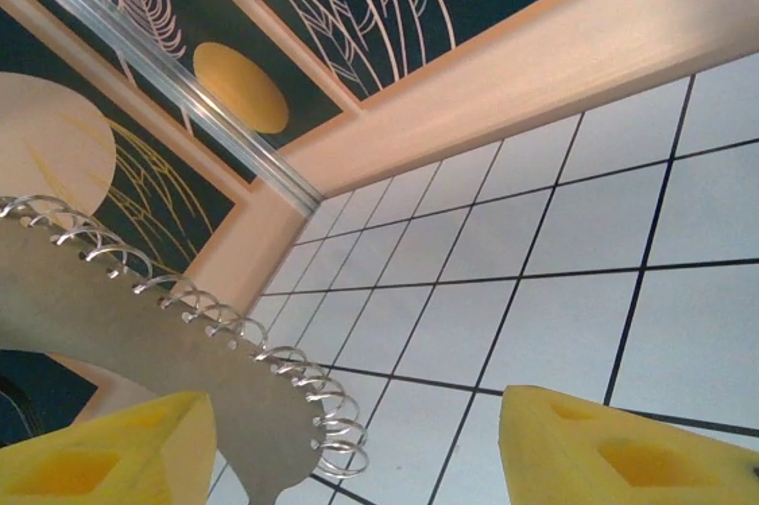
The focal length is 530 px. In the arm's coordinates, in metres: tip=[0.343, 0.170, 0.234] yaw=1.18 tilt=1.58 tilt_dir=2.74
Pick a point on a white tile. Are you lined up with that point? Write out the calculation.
White tile: pixel (562, 329)
Spot straight below the gripper: below the image
Offset right in the image ≈ 0.000 m
Offset up in the image ≈ 0.227 m
Image right, in the arm's axes = (cos(yaw), sin(yaw)) = (cos(1.18), sin(1.18)) = (0.381, 0.925)
Image up, in the arm's axes = (-sin(yaw), cos(yaw)) = (-0.925, 0.381)
Move = offset right × image right + offset up × image up = 0.000 × (0.381, 0.925) + 0.227 × (-0.925, 0.381) = (-0.210, 0.086) m
Target = tip + move = (0.343, 0.170) + (-0.210, 0.086) = (0.133, 0.256) m
Length of the move = √((-0.210)² + 0.086²) = 0.227 m
Lined up (within 0.02 m)? 0.227 ≥ 0.02, so no
